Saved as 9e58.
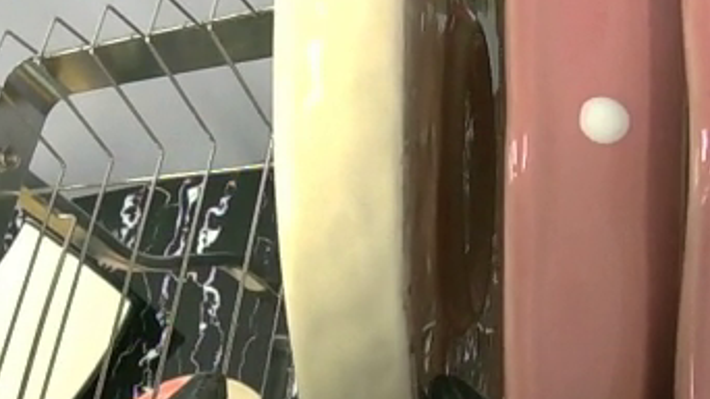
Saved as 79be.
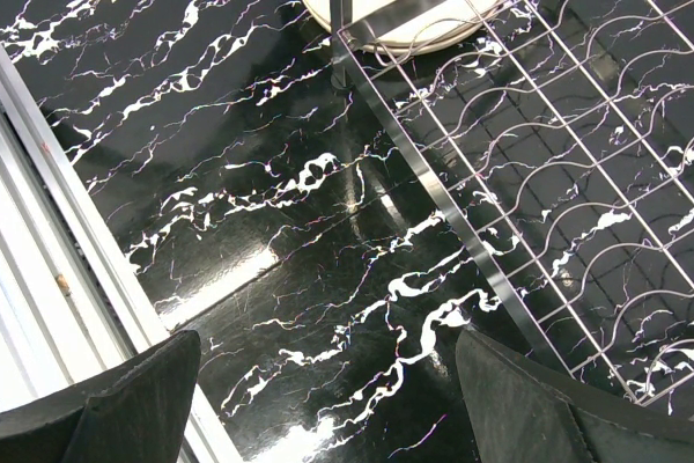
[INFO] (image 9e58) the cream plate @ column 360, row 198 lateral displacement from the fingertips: Right: 0.5 centimeters.
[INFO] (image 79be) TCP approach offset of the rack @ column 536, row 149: 26.0 centimeters.
